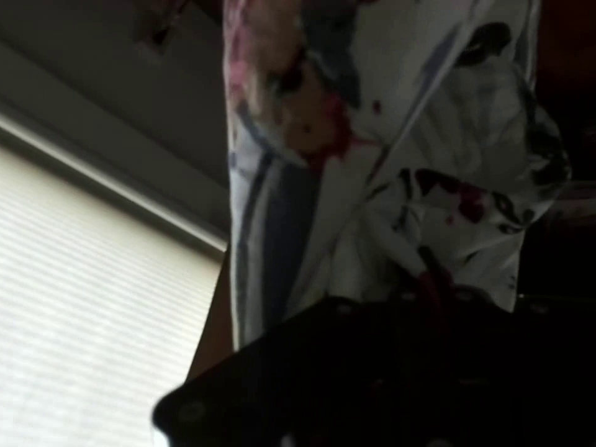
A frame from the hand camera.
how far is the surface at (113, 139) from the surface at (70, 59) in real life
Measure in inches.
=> 9
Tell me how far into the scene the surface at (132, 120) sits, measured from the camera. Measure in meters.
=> 1.24
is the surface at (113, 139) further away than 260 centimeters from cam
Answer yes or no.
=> No
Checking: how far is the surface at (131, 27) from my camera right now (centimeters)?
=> 127
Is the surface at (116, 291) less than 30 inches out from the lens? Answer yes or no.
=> No
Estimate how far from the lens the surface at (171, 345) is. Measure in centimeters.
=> 114
